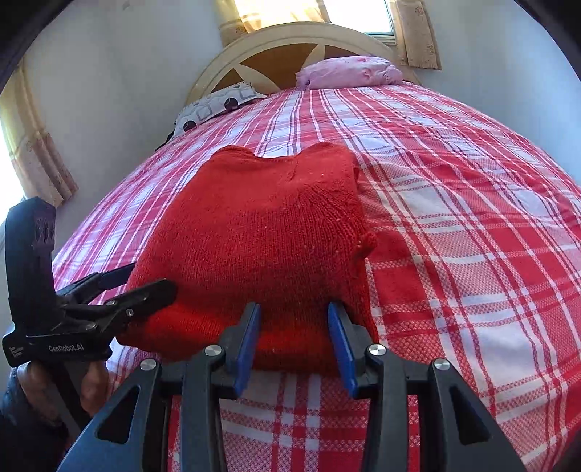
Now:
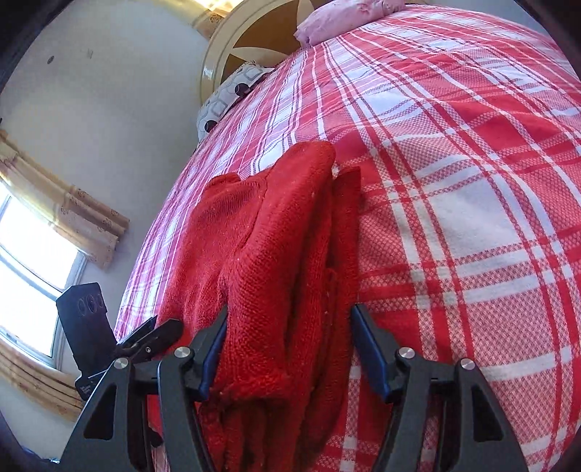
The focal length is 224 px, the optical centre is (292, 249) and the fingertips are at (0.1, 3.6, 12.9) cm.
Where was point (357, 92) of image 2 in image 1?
[352, 133]
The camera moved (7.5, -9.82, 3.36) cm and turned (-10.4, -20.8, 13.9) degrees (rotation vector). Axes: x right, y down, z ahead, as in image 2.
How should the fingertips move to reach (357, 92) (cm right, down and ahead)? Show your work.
Same point in image 1: (352, 133)
Lens distortion: too large to triangulate
Estimated depth ≈ 22.1 cm
Right of the camera ≈ 8.1 cm
Down from the camera ≈ -19.8 cm
Offset = (right, down, depth) − fingertips = (8.1, -19.8, 22.1) − (0.1, 3.6, 12.9) = (8.0, -23.4, 9.2) cm
If I closed now, would that point be between the fingertips? no
